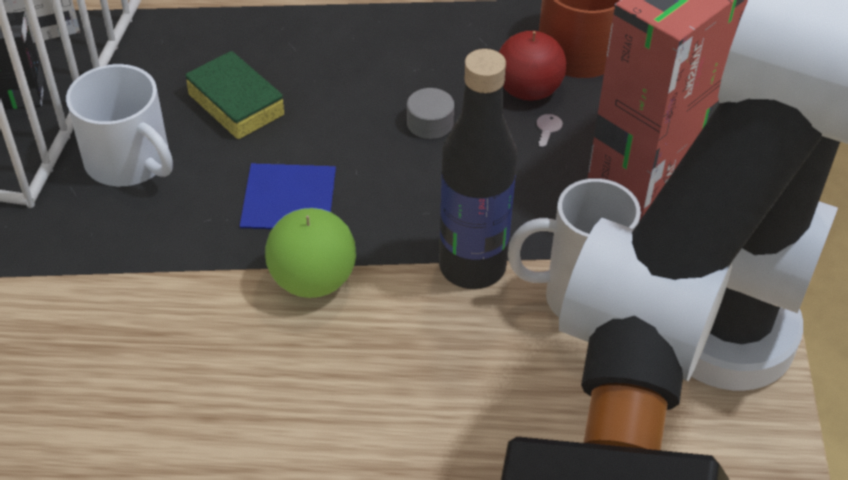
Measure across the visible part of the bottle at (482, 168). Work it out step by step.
True span ≈ 5.8 cm
Endpoints: (442, 167), (515, 170)
Apparent span = √((515 − 442)² + (170 − 167)²) = 73 px
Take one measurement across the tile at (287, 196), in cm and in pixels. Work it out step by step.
True span ≈ 7.9 cm
Endpoints: (245, 195), (331, 198)
Apparent span = √((331 − 245)² + (198 − 195)²) = 86 px
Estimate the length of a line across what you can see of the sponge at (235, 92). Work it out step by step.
True span ≈ 6.1 cm
Endpoints: (214, 116), (255, 72)
Apparent span = √((255 − 214)² + (116 − 72)²) = 60 px
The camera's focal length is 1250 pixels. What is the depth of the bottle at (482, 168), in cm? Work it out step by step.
Depth = focal length × true span / apparent span = 1250 × 5.8 / 73 = 99.3 cm
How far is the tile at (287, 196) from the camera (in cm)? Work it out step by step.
Depth = focal length × true span / apparent span = 1250 × 7.9 / 86 = 114.8 cm
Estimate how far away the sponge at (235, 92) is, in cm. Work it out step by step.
Depth = focal length × true span / apparent span = 1250 × 6.1 / 60 = 127.1 cm
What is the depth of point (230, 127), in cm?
120.0
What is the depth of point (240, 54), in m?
1.286
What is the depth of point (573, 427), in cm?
99.2
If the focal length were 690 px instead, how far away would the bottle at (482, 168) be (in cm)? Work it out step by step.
Depth = focal length × true span / apparent span = 690 × 5.8 / 73 = 54.8 cm
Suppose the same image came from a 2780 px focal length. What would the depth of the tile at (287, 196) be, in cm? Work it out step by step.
Depth = focal length × true span / apparent span = 2780 × 7.9 / 86 = 255.4 cm
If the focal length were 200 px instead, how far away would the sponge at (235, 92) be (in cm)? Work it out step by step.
Depth = focal length × true span / apparent span = 200 × 6.1 / 60 = 20.3 cm
